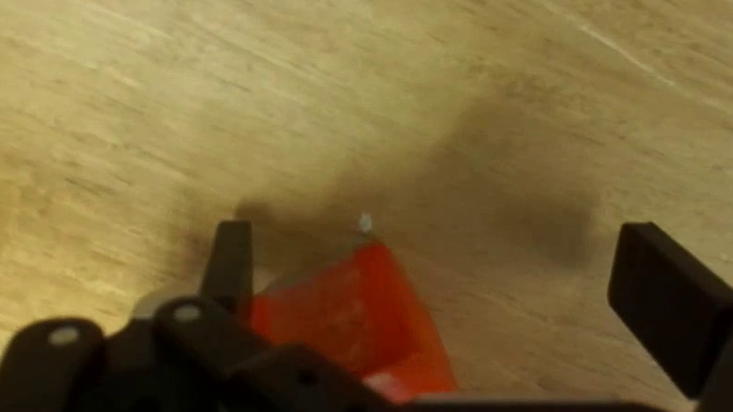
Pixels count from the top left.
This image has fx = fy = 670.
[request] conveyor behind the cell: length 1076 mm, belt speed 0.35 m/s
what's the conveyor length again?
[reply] The conveyor is 1076 mm long.
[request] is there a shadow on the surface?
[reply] Yes, there is.
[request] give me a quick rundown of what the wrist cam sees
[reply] Close-up of a light wood-grain surface with soft shadows across it. A blurry red-orange object sits near the bottom by the left black gripper finger, with a tiny whitish speck just above it. The other black finger is at the right edge.
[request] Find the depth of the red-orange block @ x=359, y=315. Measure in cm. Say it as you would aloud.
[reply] fourteen centimetres
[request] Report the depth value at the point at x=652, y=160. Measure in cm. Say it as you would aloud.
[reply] seventeen centimetres
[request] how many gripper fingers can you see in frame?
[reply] Two gripper fingers are visible.
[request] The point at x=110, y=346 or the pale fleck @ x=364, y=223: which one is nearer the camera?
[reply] the point at x=110, y=346
